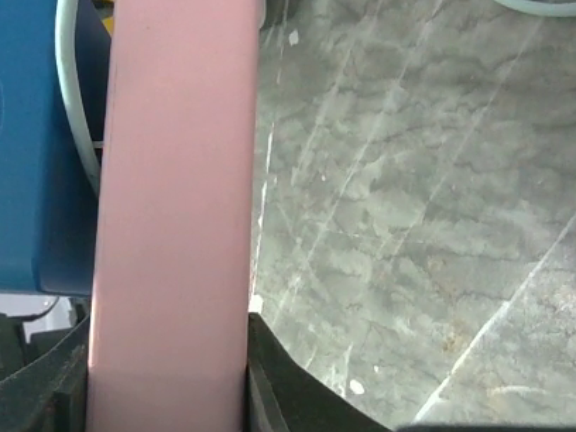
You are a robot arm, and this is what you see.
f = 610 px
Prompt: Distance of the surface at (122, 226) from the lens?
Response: Approximately 10.3 cm.

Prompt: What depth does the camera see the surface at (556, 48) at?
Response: Estimated at 16.2 cm.

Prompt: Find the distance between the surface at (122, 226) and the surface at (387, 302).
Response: They're about 13.6 cm apart.

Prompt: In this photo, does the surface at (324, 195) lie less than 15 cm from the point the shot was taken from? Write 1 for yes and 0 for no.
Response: 0

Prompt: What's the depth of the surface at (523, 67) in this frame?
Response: I'd estimate 17.0 cm.

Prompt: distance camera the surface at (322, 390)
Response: It's about 9.3 cm away.

